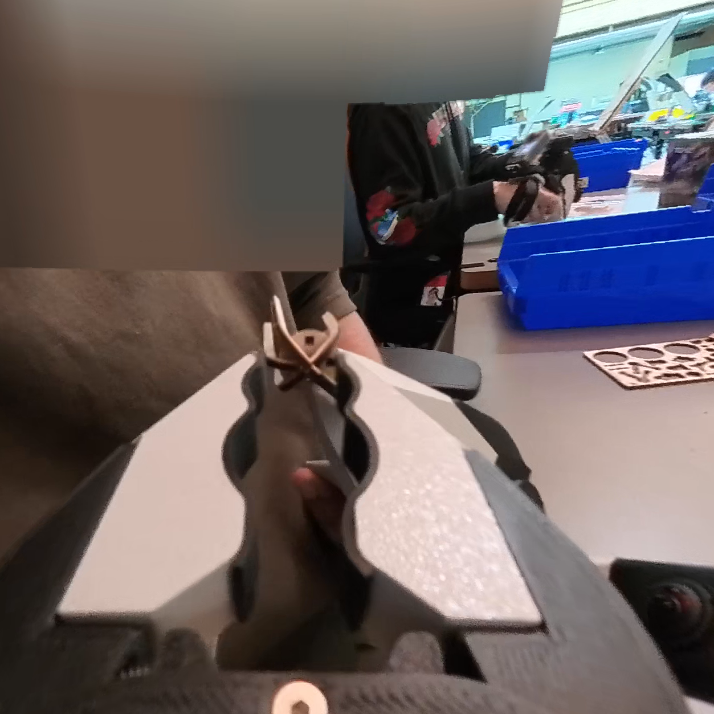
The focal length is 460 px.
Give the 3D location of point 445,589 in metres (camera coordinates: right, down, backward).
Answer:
(0.012, 0.034, -0.066)

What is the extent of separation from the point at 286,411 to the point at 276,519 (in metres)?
0.068

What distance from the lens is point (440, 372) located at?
0.501 metres

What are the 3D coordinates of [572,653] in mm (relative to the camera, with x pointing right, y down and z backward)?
(27, 39, -60)

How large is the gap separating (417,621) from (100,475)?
0.061 meters

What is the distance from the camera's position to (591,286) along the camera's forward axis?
24.23 inches

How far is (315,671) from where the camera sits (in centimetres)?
22.3

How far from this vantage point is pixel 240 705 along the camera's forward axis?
46mm

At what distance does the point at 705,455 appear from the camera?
383mm

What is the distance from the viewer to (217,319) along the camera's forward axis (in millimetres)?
245

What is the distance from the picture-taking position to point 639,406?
45.7cm

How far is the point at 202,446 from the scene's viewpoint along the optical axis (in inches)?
3.48

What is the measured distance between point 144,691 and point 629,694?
57 millimetres

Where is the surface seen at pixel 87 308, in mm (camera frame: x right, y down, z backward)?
(-116, -20, -184)

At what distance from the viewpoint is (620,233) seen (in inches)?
30.43
